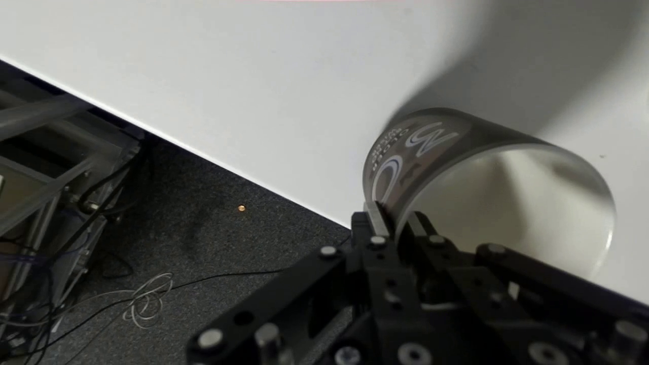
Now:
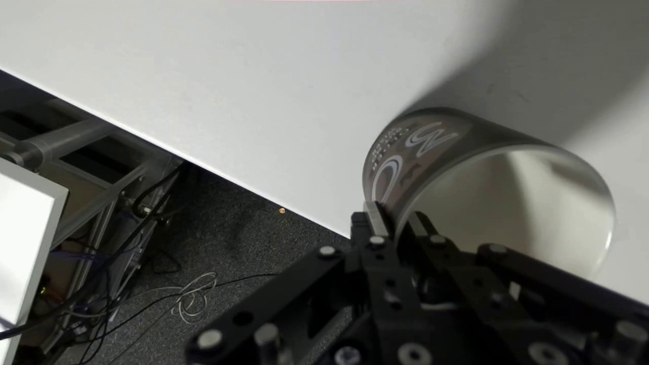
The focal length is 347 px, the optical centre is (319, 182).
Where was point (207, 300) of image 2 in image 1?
[162, 304]
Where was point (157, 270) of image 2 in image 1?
[106, 274]
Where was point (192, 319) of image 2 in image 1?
[147, 325]
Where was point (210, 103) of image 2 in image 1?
[166, 67]
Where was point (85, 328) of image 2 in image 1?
[23, 340]
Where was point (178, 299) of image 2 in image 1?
[131, 303]
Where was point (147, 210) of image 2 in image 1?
[94, 206]
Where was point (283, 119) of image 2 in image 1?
[244, 86]
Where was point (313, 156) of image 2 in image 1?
[275, 125]
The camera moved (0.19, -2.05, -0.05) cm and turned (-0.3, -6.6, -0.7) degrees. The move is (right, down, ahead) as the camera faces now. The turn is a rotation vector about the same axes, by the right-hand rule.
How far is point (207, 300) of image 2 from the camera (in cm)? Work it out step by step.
In image 1: (162, 304)
Lens distortion: small
With the camera's turn undone = (162, 304) rotated by (0.3, 6.6, 0.7) degrees = (207, 295)
Disparity in y = 295 − 300 = -5 px, too small to triangulate
Estimated depth ≈ 143.4 cm
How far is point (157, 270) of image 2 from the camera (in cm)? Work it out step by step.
In image 1: (106, 274)
Lens distortion: small
With the camera's turn undone = (106, 274) rotated by (0.3, 6.6, 0.7) degrees = (157, 264)
Disparity in y = 264 − 270 = -6 px, too small to triangulate
Estimated depth ≈ 137.2 cm
